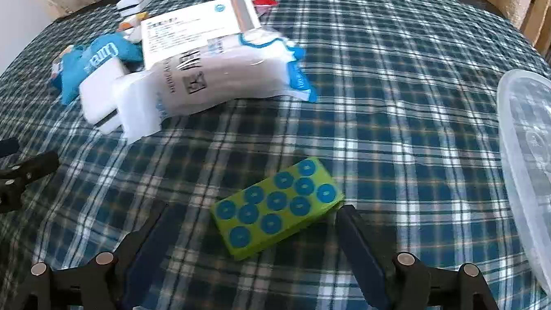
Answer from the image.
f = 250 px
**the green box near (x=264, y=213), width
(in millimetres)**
Around 30mm.

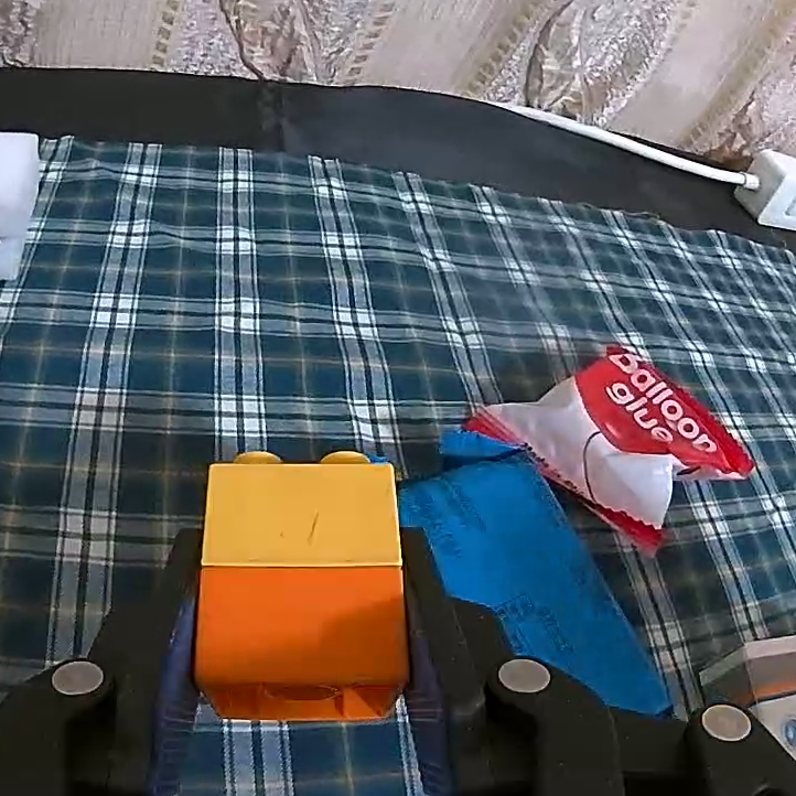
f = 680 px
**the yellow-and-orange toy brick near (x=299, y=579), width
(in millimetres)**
Around 31mm.

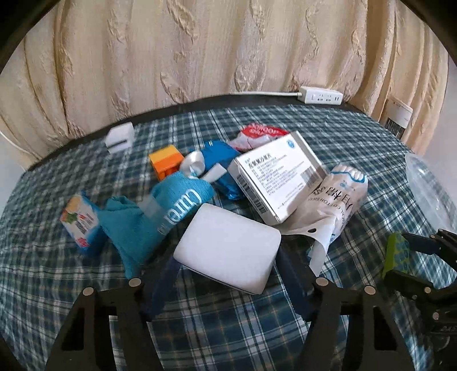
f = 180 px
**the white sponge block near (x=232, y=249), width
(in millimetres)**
Around 58mm.

